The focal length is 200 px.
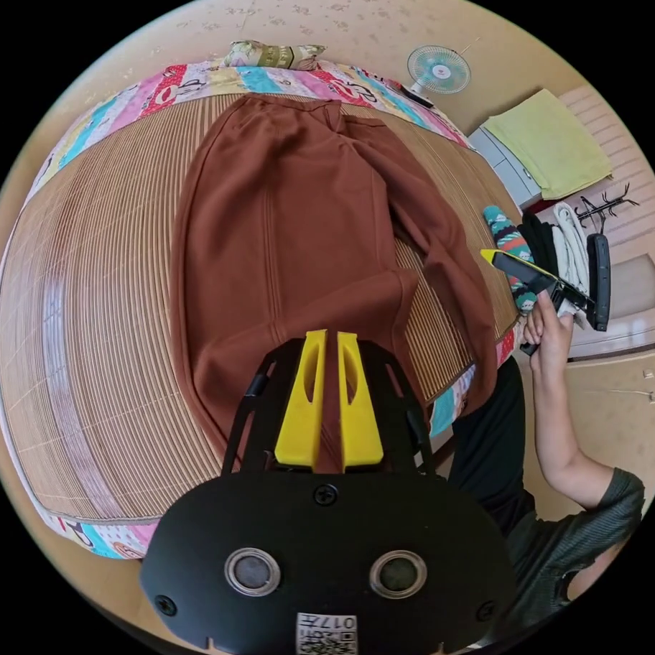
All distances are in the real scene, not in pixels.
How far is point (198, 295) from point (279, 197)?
17.9cm

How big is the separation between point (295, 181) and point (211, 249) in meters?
0.170

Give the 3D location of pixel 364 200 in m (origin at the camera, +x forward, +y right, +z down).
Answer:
(0.280, 0.056, -0.199)

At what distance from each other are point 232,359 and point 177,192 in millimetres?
251

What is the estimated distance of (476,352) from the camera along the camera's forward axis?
298mm

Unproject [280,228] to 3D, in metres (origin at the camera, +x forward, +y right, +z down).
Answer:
(0.246, -0.062, -0.131)

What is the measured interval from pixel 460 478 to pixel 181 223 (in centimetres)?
75.3

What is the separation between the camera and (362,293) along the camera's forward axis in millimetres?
202

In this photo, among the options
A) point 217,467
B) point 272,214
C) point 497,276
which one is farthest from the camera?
point 497,276

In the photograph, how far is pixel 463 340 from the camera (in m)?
0.313

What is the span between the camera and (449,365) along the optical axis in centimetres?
28.8

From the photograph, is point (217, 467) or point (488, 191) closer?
point (217, 467)

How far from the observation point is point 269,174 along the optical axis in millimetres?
249

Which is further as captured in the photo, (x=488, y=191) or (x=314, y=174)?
(x=488, y=191)

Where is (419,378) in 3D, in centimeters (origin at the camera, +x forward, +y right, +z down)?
(25.8, 12.7, 7.1)

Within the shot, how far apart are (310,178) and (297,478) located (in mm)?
361

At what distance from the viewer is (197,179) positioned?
20.8 centimetres

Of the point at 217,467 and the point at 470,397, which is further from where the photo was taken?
the point at 470,397

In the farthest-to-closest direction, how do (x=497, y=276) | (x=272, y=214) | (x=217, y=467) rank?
(x=497, y=276) → (x=272, y=214) → (x=217, y=467)

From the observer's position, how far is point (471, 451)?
1.239 ft

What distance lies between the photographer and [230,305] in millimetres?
203

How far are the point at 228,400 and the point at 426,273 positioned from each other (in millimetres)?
327

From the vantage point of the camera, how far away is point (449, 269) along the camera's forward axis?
266 mm
